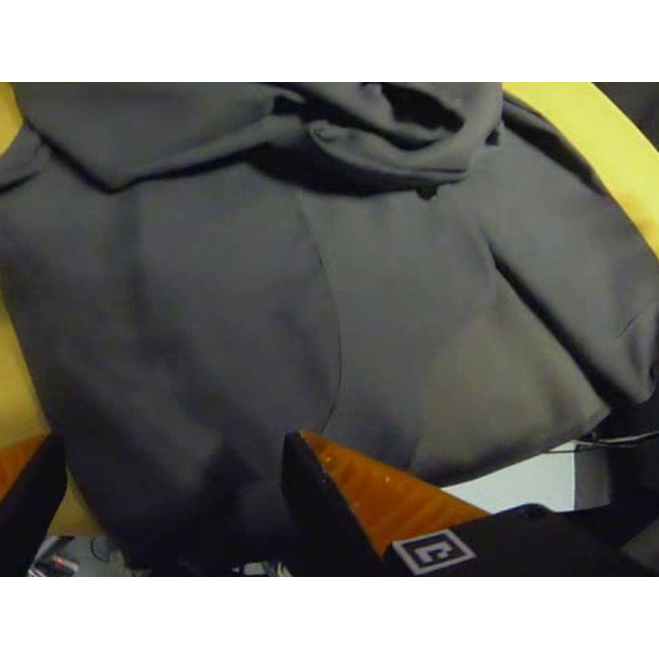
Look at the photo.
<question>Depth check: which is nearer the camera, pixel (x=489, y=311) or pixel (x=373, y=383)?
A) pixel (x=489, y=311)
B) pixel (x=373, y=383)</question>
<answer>B</answer>
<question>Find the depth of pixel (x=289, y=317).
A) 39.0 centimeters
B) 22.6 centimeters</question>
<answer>B</answer>
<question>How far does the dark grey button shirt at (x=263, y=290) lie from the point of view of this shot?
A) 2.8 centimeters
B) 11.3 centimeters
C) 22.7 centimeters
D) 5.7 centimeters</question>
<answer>C</answer>
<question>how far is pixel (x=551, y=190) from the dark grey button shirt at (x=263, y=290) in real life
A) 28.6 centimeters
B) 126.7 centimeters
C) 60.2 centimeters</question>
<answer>A</answer>
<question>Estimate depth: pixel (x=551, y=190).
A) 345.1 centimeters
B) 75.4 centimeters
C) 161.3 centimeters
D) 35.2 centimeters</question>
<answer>D</answer>
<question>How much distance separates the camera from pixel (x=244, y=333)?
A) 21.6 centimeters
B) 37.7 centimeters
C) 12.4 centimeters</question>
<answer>A</answer>
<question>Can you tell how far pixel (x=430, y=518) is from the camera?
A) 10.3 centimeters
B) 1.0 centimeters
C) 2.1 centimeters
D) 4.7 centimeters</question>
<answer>A</answer>
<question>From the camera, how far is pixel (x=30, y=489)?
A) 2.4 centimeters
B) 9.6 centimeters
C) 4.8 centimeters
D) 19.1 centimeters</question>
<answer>B</answer>
